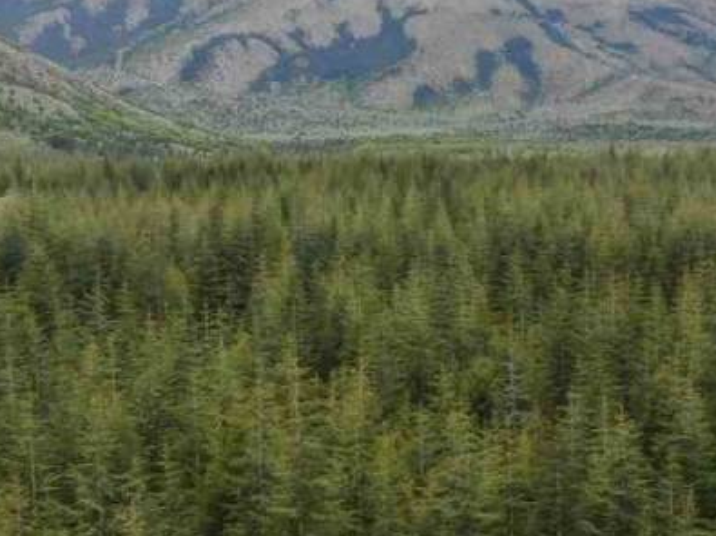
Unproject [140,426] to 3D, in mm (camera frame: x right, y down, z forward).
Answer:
(-10589, 7773, 61914)

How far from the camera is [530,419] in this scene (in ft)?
208

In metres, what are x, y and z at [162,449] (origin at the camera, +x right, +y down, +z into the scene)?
(-9.02, 8.45, 58.59)

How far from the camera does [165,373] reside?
68.2 meters

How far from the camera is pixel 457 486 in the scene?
4980 centimetres

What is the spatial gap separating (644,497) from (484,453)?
23.9 feet

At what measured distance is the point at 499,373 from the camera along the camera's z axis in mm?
76394

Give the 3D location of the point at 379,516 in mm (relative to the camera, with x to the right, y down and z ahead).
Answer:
(874, 9644, 48656)

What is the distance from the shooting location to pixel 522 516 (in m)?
48.9

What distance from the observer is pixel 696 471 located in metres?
55.6

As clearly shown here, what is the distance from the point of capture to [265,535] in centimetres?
4607

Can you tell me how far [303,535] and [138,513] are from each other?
5979 mm

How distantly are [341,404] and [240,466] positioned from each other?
8.68 meters

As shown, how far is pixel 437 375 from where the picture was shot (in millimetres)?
75764

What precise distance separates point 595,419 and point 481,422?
10195 mm

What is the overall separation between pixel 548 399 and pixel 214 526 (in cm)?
2690

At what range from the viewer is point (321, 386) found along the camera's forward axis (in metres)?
78.2
